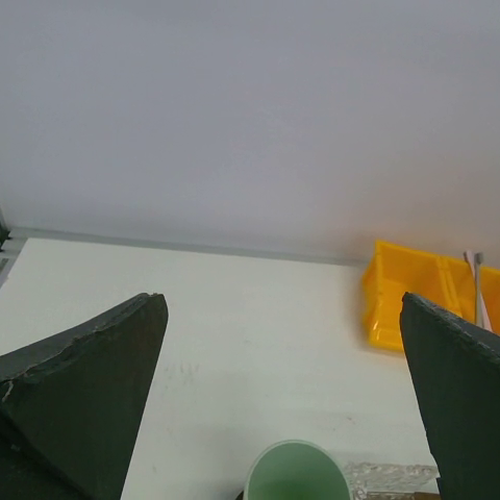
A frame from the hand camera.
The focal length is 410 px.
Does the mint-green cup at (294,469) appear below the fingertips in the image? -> Yes.
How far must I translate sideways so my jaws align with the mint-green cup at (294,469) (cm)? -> 1.3 cm right.
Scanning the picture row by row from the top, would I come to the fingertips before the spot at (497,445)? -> Yes.
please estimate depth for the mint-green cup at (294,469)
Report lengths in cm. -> 36.0 cm.
